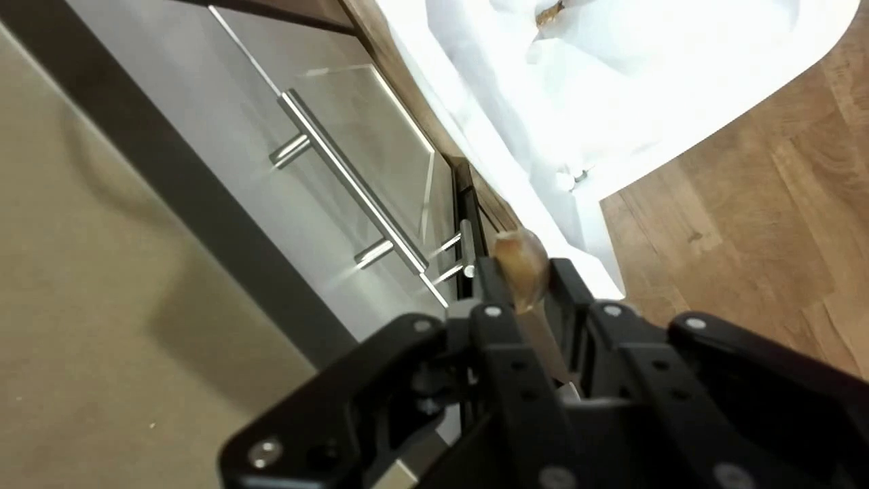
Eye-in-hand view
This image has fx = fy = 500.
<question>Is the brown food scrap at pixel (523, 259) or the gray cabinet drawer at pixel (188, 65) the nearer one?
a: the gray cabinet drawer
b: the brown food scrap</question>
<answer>b</answer>
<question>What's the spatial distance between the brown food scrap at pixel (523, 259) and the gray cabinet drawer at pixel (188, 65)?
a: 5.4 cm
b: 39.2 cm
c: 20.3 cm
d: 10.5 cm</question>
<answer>c</answer>
